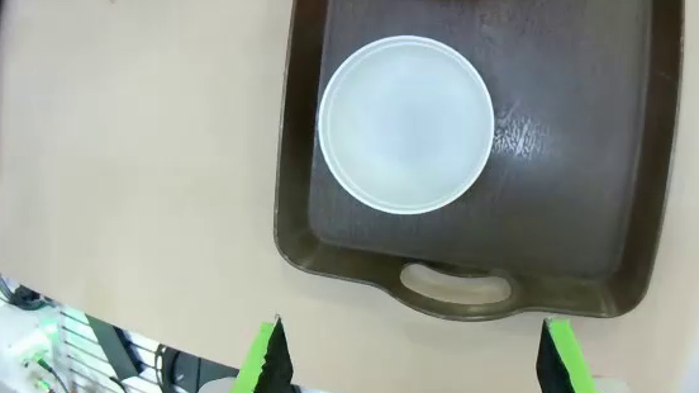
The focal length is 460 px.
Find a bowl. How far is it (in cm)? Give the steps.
Location: (404, 123)
Edges: (343, 62), (469, 188)
Span in the image = √((469 − 343)² + (188 − 62)²) = 178 px
Real span ≈ 12.4 cm
Distance = focal length × real span ÷ span in the image = 460 × 12.4 ÷ 178 = 32.0 cm
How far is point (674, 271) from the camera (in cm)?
32.1
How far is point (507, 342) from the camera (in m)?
0.354
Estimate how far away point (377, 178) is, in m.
0.331
